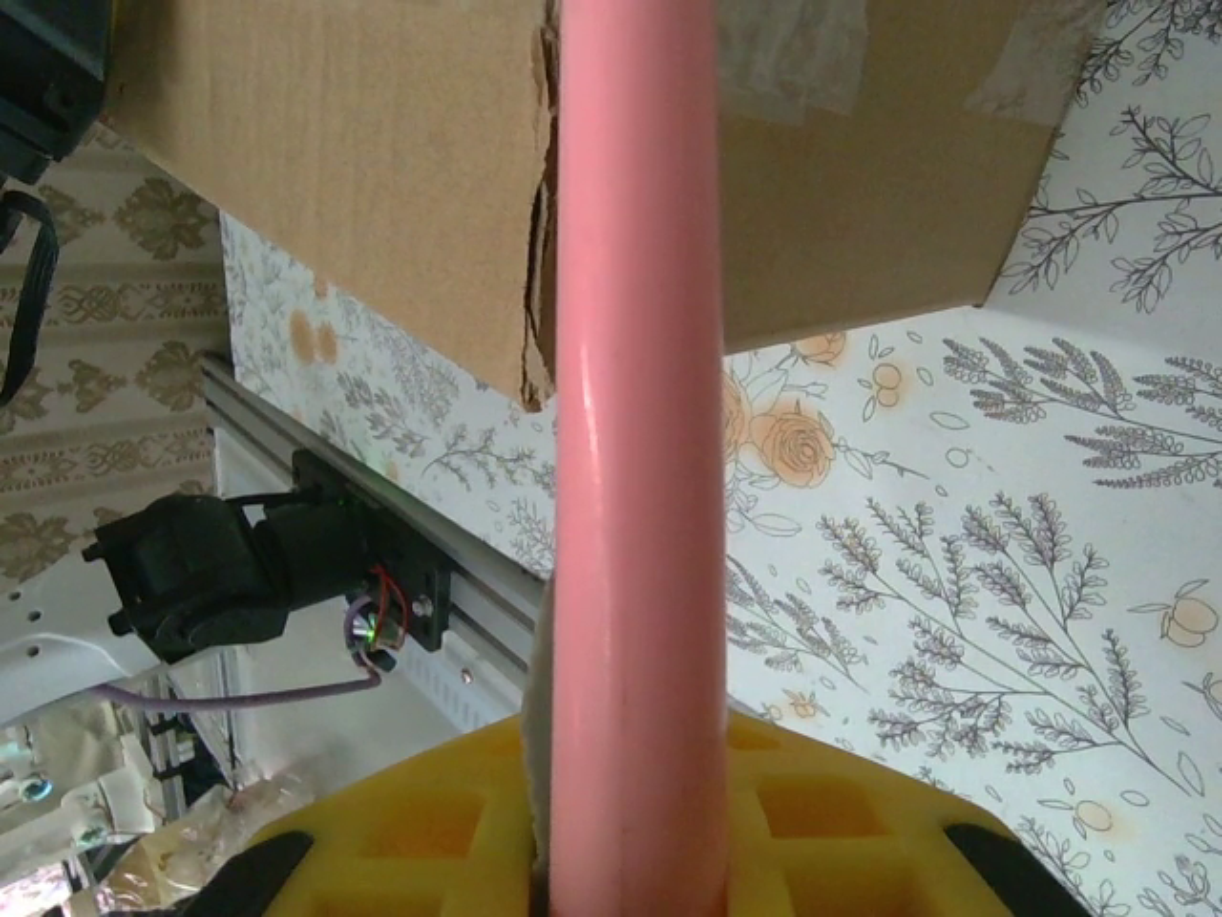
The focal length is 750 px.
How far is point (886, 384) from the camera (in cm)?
23.3
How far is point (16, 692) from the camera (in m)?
0.369
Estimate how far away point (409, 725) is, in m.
0.539
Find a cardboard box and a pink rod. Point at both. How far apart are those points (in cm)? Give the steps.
Cardboard box: at (875, 161), depth ≈ 12.9 cm
Pink rod: at (638, 740), depth ≈ 5.2 cm
Offset across the image ≈ 8.3 cm
Depth offset = 12.9 - 5.2 = 7.7 cm
Total distance = √(offset across the image² + depth offset²) = √(8.3² + 7.7²) = 11.3 cm
